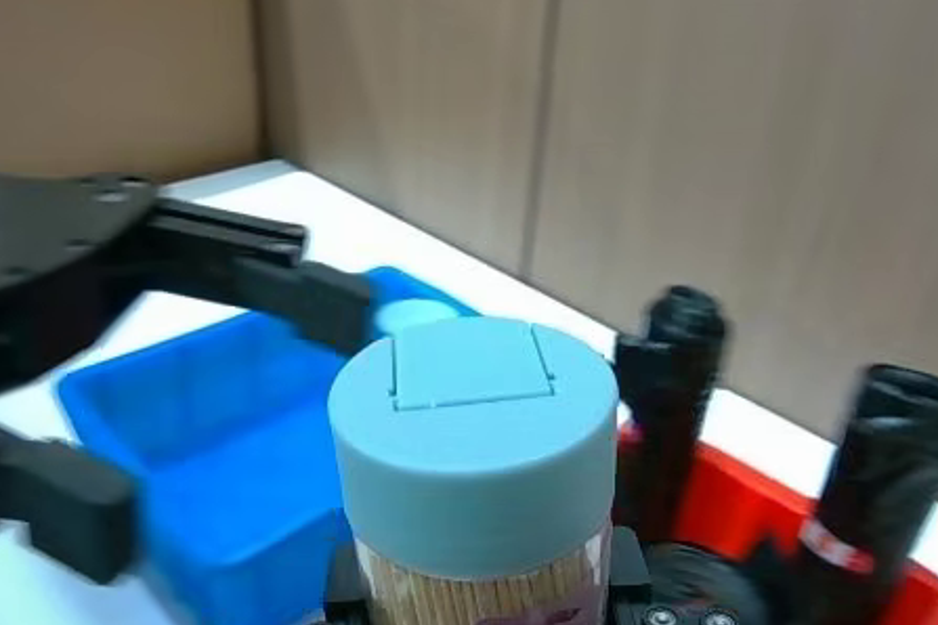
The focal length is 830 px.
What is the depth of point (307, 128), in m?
0.891
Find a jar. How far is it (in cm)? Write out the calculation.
Pixel: (473, 422)
Edges: (358, 539), (607, 519)
Span in the image = sqrt((607 - 358)^2 + (539 - 519)^2) = 250 px
Real span ≈ 3.9 cm
Depth = focal length * real span / span in the image = 830 * 3.9 / 250 = 12.9 cm
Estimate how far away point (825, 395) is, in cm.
55.4
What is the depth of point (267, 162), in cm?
93.4
